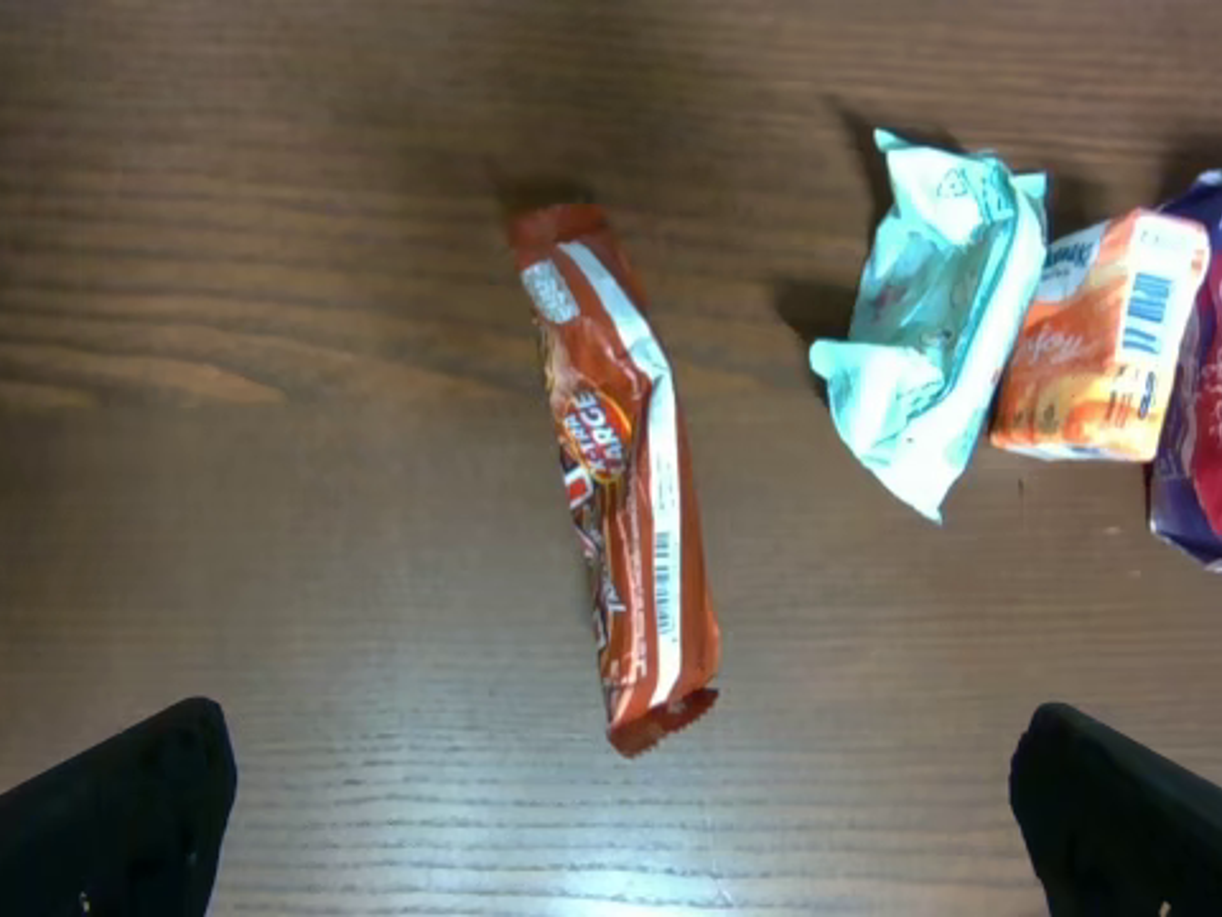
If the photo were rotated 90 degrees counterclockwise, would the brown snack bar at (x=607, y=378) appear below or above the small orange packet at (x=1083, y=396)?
below
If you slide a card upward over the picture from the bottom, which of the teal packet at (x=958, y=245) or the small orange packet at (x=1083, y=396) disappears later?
the teal packet
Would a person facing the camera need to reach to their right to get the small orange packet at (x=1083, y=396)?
no
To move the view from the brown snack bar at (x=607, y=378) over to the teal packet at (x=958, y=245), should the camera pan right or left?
right
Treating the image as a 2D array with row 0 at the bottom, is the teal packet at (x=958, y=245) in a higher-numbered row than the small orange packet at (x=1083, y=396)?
yes
